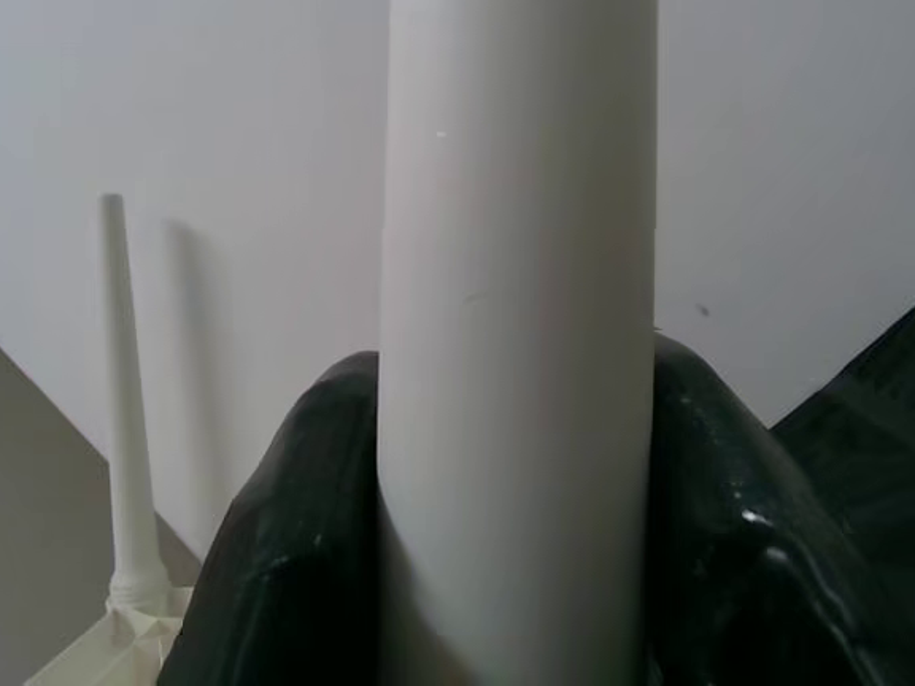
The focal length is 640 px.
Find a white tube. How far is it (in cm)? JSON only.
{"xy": [517, 300], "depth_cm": 6.0}
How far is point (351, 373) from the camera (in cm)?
7.8
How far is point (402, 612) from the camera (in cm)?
6.3
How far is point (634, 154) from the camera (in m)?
0.07
